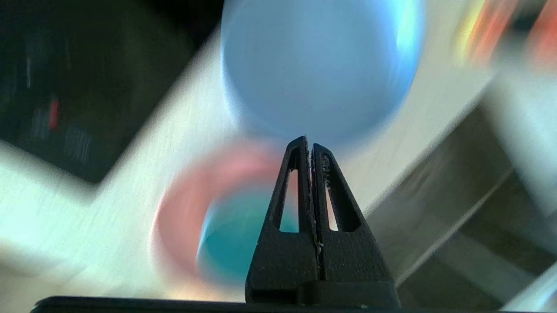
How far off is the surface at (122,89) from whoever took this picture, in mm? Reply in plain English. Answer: The depth of the surface at (122,89) is 272 mm.
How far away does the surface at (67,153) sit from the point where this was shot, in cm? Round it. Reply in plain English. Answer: The surface at (67,153) has a depth from the camera of 28 cm.
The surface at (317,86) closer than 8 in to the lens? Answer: no
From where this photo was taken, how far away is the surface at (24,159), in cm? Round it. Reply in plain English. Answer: The depth of the surface at (24,159) is 27 cm.
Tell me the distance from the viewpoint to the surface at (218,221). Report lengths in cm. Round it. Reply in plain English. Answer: The depth of the surface at (218,221) is 35 cm.
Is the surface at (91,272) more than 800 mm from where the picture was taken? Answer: no
